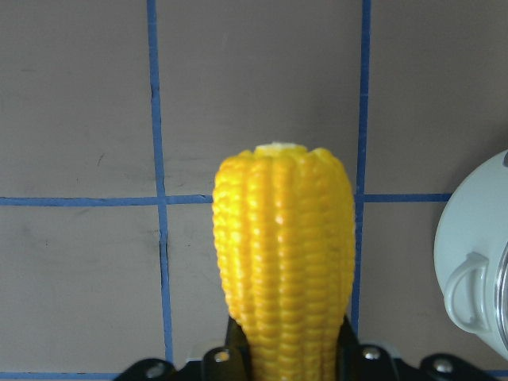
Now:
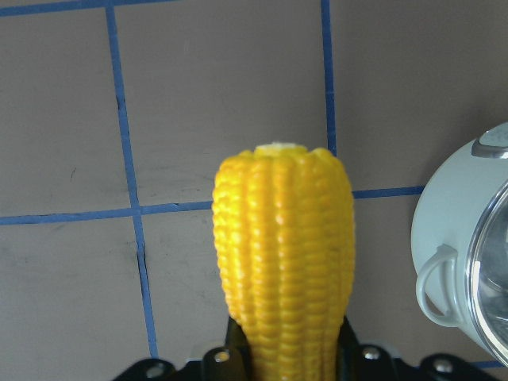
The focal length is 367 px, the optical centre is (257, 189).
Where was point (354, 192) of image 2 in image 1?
[379, 195]
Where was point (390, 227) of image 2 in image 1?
[413, 232]
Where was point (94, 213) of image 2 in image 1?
[119, 200]
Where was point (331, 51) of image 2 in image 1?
[369, 53]
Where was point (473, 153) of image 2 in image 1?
[505, 164]
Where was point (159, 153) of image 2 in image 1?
[189, 144]
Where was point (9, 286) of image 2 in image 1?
[28, 267]
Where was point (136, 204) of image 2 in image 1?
[162, 193]
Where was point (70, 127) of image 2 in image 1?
[101, 112]
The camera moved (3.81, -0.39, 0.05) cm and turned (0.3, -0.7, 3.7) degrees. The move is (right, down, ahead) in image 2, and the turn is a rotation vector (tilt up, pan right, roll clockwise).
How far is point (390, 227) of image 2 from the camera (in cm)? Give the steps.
Same point in image 1: (413, 232)
Lens distortion: small
With the camera's turn undone = (413, 232) rotated by (-0.3, 0.7, -3.7) degrees = (421, 224)
Disparity in x = 421 - 390 = 31 px
Pixels from centre = 421 - 257 = 164 px
Depth = (focal length * move right - pixels from centre * move ahead) / disparity = (367 * 3.81 - 164 * 0.05) / 31 = (1398.27 - 8.2) / 31 = 1390.07 / 31 = 44.8 cm
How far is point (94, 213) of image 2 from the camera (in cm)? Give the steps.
Same point in image 1: (119, 200)
Lens distortion: small
With the camera's turn undone = (119, 200) rotated by (-0.3, 0.7, -3.7) degrees = (125, 211)
Disparity in x = 125 - 94 = 31 px
Pixels from centre = 125 - 257 = -132 px
Depth = (focal length * move right - pixels from centre * move ahead) / disparity = (367 * 3.81 - (-132) * 0.05) / 31 = (1398.27 - (-6.6)) / 31 = 1404.87 / 31 = 45.3 cm
